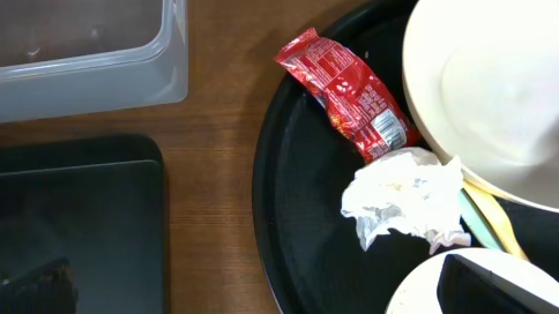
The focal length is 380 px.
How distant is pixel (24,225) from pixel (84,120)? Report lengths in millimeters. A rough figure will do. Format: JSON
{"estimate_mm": 95}
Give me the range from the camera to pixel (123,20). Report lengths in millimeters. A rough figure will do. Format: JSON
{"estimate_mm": 337}
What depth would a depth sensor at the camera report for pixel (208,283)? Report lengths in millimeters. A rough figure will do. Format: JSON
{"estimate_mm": 273}
